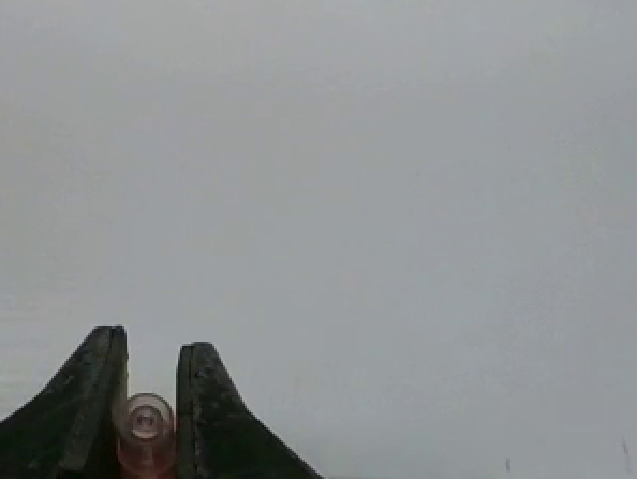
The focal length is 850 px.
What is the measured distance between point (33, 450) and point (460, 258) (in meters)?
0.370

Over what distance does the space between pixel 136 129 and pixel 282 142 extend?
75 millimetres

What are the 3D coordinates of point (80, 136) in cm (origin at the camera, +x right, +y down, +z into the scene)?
(-11.7, -5.1, 40.6)

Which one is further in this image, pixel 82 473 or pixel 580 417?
pixel 580 417

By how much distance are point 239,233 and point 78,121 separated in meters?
0.098

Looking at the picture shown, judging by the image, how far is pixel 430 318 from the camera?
1.401ft

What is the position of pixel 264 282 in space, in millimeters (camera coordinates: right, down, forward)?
(-26, 21, 408)

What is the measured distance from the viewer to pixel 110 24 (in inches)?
17.07

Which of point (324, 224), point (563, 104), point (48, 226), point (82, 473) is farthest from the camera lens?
point (563, 104)

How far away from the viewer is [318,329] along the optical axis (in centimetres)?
40.7

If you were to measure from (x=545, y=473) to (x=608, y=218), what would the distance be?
14.6 cm

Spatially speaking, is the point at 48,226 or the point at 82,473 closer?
the point at 82,473

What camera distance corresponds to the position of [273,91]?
1.469 feet

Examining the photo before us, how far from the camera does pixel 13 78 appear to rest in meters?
0.406

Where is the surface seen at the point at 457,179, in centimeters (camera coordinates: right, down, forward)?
(7.2, -3.1, 46.1)

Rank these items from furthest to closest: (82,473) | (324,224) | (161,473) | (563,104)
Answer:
(563,104)
(324,224)
(161,473)
(82,473)

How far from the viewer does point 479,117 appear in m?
0.481

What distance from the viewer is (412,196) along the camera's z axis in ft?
1.474

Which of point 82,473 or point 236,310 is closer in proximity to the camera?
point 82,473

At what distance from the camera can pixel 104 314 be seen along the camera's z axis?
1.239ft

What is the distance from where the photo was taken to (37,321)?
14.45 inches

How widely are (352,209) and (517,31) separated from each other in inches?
6.30

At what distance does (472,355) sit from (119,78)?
8.83 inches
